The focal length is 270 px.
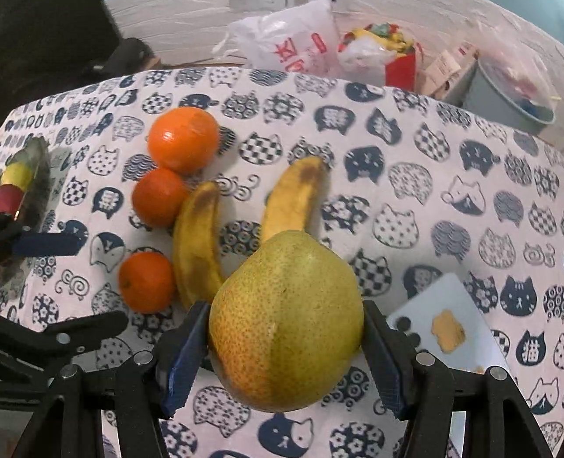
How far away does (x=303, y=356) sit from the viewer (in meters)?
0.08

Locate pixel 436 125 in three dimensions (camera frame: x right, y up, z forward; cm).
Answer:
(15.0, 10.2, 21.8)

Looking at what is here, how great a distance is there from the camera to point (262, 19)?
1.755ft

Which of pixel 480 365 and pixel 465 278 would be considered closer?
pixel 480 365

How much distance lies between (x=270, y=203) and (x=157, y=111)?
19.2 centimetres

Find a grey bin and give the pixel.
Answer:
[505, 102]

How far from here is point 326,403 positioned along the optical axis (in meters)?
0.16

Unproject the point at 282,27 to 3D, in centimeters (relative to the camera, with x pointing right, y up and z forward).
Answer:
(0.0, 49.1, 52.5)

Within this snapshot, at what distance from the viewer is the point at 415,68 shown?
478 mm

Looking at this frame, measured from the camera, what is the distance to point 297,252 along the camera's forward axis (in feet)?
0.31

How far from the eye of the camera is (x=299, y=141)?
23.8 centimetres

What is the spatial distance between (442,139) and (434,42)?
1.838ft

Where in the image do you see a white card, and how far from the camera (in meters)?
[448, 326], 0.166 meters

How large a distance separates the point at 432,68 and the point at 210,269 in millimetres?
726

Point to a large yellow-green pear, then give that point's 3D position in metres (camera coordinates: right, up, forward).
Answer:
[286,326], at (0.001, -0.030, 0.080)

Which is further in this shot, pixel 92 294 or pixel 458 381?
pixel 92 294

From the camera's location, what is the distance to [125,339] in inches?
7.33

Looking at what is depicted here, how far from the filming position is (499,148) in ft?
0.66

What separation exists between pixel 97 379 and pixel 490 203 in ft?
0.99
